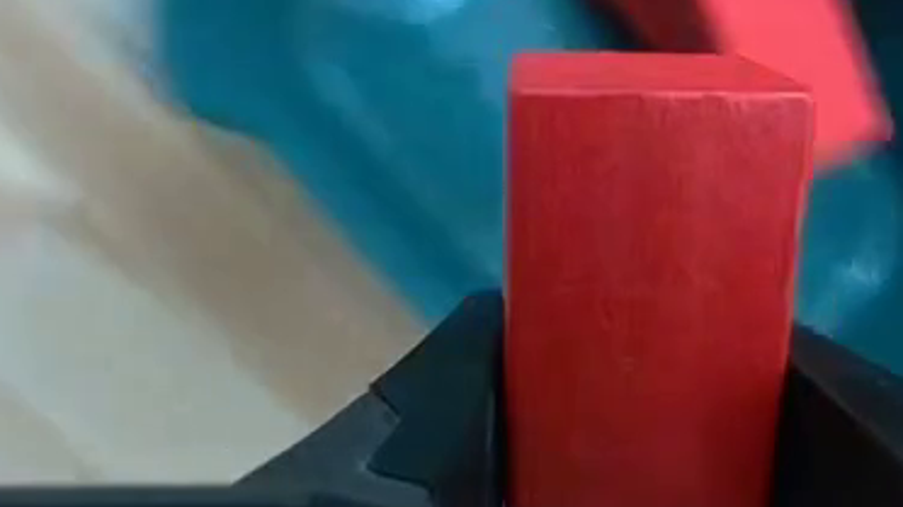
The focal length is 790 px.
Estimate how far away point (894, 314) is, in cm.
23.5
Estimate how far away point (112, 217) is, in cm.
18.9
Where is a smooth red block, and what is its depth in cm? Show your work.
Location: (656, 139)
Edge pixels: (505, 330), (786, 335)
Apparent size = √((786 − 505)² + (335 − 330)²) = 281 px
Real size ≈ 2.8 cm
Distance from the camera = focal length × real size / apparent size = 790 × 2.8 / 281 = 7.9 cm
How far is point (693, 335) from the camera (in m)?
0.08
